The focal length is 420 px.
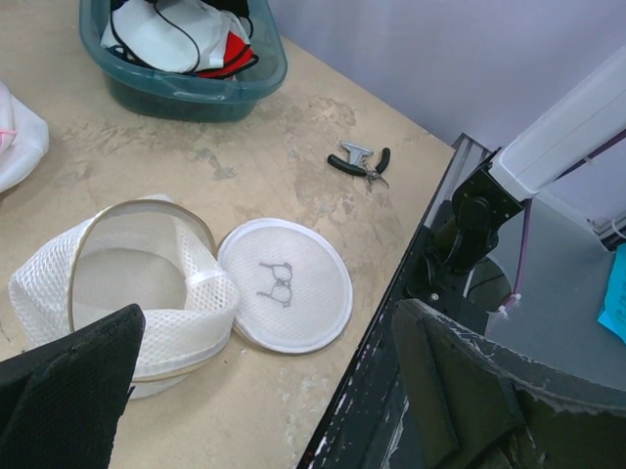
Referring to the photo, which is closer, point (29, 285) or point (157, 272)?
point (29, 285)

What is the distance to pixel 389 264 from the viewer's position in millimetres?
537

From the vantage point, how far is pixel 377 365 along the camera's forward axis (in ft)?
1.455

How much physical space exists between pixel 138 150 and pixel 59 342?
0.437 m

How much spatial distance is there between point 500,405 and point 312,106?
2.066 feet

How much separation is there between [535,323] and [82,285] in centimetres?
54.0

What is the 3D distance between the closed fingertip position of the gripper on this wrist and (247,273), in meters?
0.309

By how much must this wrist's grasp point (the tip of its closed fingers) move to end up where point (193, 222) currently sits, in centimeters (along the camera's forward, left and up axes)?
(22.5, 9.4, 3.7)

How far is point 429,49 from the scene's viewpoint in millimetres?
702

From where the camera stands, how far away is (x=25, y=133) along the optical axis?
402mm

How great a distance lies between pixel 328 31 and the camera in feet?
2.488

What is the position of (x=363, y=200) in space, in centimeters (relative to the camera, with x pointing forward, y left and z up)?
(58.4, -6.9, 4.7)

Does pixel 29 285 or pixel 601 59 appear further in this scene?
pixel 601 59

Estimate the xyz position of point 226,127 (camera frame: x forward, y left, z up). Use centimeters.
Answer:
(57.1, 11.9, 14.6)

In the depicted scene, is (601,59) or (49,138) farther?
(601,59)

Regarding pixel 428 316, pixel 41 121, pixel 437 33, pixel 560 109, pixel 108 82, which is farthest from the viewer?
pixel 437 33

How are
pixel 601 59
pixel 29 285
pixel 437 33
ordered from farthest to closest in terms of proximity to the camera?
pixel 437 33 > pixel 601 59 > pixel 29 285

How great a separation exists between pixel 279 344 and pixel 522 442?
35.0 cm

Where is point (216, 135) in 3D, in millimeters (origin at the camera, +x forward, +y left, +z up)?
(556, 129, 132)

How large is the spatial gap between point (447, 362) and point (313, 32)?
77.3 centimetres

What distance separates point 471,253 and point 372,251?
0.389 ft

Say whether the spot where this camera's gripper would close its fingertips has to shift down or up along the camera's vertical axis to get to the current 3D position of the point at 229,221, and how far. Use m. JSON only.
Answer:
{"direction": "up", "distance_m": 0.042}

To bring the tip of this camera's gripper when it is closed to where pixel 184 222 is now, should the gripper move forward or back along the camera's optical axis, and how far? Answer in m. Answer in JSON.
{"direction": "forward", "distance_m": 0.223}

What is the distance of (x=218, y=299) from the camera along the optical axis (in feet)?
1.170

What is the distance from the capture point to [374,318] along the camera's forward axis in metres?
0.484

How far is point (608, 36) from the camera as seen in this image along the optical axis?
59.0 centimetres

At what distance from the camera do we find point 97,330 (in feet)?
0.368
